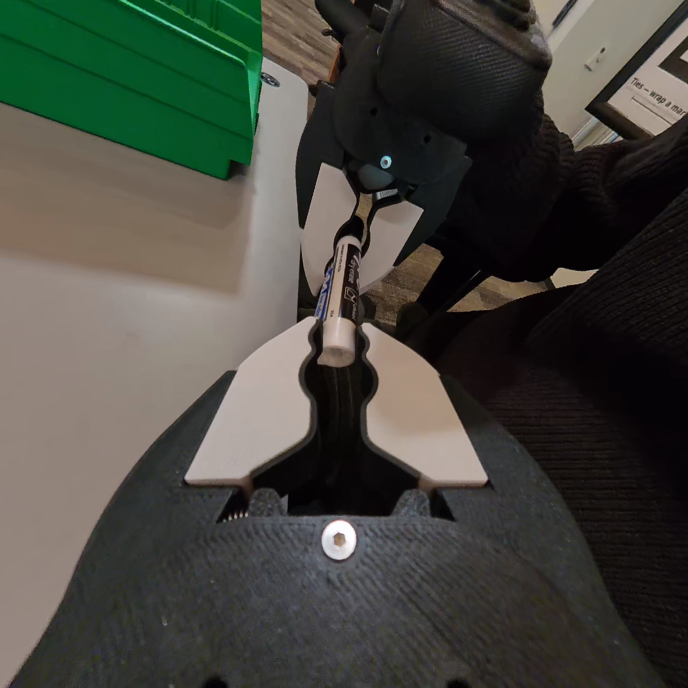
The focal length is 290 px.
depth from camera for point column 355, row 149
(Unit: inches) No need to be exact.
6in.
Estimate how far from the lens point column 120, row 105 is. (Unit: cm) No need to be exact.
23cm.
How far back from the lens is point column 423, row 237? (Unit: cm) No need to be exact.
18cm.
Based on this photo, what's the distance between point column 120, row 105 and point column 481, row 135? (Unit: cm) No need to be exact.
29cm.
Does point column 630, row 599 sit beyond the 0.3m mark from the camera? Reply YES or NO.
NO.
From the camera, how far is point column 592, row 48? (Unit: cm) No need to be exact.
206cm.
